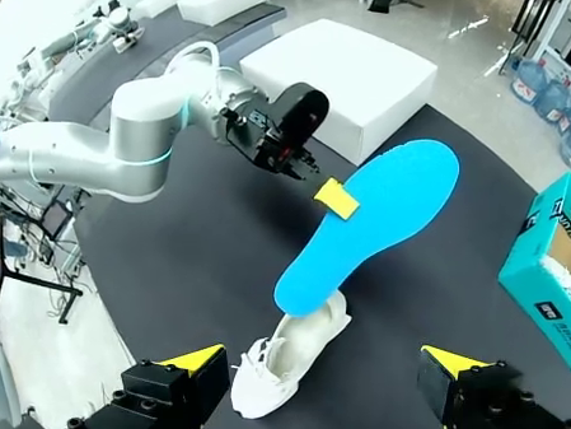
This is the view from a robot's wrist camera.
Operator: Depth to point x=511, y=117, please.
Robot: 1451 mm.
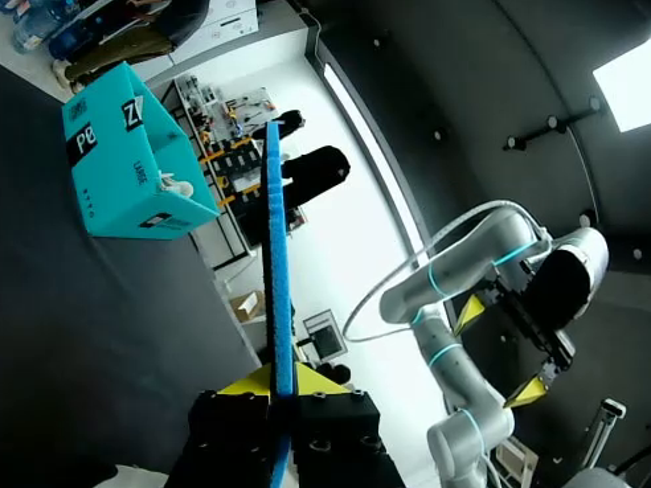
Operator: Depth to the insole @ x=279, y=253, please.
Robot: 88 mm.
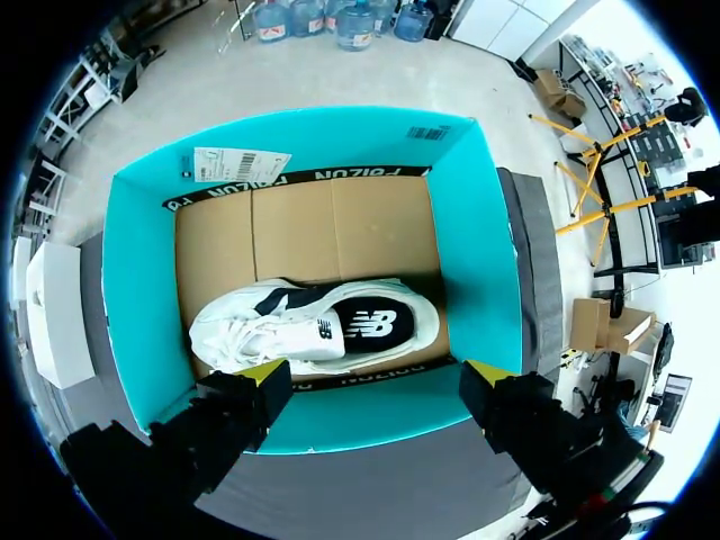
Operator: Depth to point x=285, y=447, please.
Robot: 145 mm.
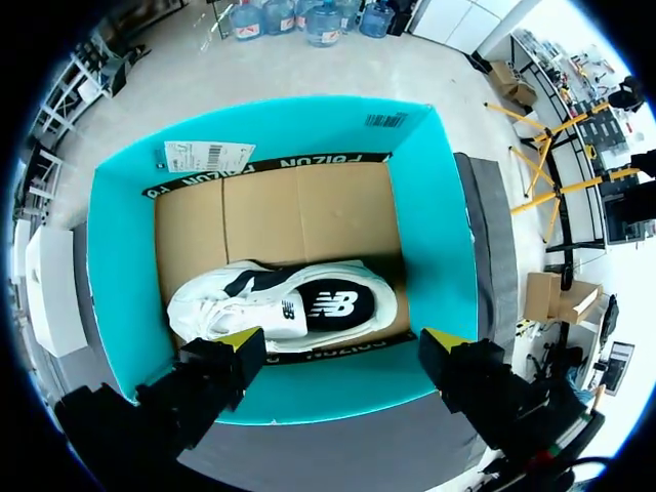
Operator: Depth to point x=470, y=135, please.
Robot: 1285 mm.
